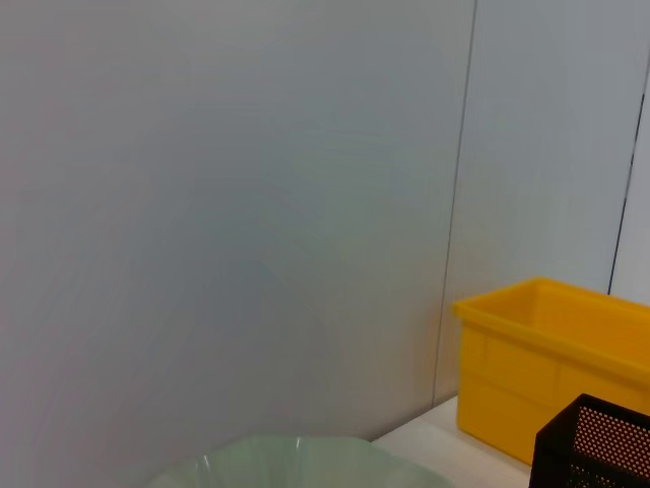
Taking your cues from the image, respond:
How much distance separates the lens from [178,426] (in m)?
0.398

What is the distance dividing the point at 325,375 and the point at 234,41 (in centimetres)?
25.8

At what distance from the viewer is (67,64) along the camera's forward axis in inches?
11.96

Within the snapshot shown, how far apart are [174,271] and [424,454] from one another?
278 millimetres

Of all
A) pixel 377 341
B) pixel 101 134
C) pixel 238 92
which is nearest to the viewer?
pixel 101 134

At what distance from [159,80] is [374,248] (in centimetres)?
22.1

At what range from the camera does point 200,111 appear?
0.358 meters

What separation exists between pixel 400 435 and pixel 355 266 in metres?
0.169

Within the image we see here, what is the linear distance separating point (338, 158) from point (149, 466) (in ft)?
0.786

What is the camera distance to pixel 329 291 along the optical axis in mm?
467

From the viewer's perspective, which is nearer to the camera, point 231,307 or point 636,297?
point 231,307

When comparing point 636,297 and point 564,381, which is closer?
point 564,381

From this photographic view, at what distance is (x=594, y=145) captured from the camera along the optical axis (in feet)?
2.380

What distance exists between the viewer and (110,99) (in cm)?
32.1

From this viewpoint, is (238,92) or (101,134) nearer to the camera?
(101,134)

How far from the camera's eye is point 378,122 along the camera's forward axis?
46.3 cm

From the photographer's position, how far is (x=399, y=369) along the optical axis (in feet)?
1.809

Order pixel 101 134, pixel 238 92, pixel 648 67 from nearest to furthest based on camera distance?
pixel 101 134, pixel 238 92, pixel 648 67

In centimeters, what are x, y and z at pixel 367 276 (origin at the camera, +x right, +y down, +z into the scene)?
(3.9, 2.4, 49.3)

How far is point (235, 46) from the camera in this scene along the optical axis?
1.197ft

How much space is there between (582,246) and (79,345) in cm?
62.7

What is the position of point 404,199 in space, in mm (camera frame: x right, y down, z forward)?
(70, -38, 504)

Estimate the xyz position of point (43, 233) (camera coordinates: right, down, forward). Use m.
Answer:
(-0.138, -0.007, 0.314)
